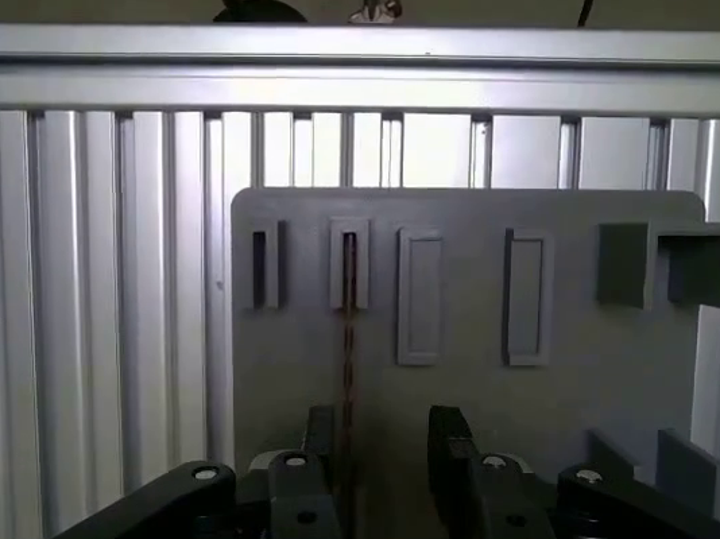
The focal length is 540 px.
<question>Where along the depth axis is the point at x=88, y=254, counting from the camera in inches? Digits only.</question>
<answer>9.4</answer>
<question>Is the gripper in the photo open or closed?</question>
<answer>The gripper is open, with a gap between its two black fingers.</answer>
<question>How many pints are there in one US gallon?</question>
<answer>Eight pints</answer>
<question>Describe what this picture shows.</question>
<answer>A black two-fingered gripper reaches over a grey plate with raised slots and rectangular frames, which lies on a ridged silver metal surface.</answer>
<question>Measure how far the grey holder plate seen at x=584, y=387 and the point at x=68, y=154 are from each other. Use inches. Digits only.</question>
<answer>10.0</answer>
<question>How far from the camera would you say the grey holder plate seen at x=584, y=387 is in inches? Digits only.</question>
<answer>9.4</answer>
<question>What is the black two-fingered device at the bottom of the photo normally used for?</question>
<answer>Gripping and moving objects</answer>
